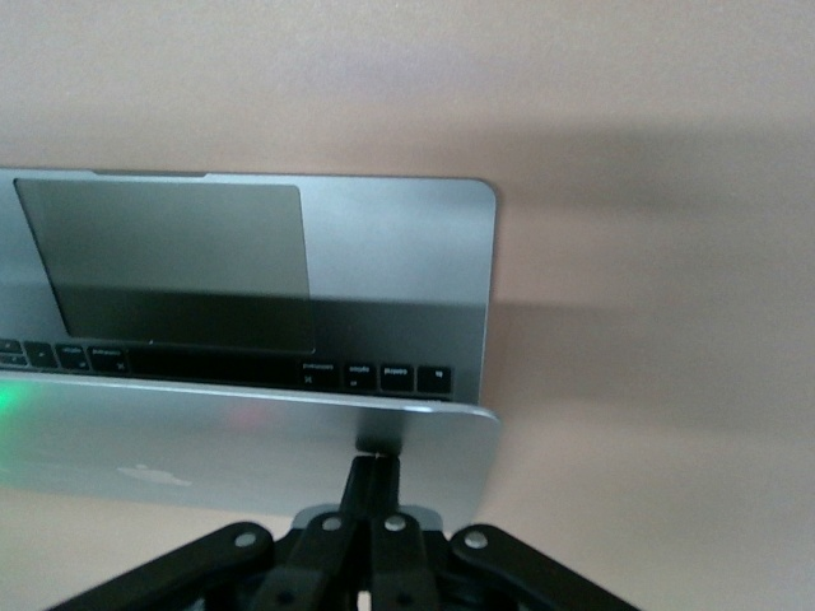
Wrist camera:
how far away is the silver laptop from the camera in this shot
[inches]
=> 10 in
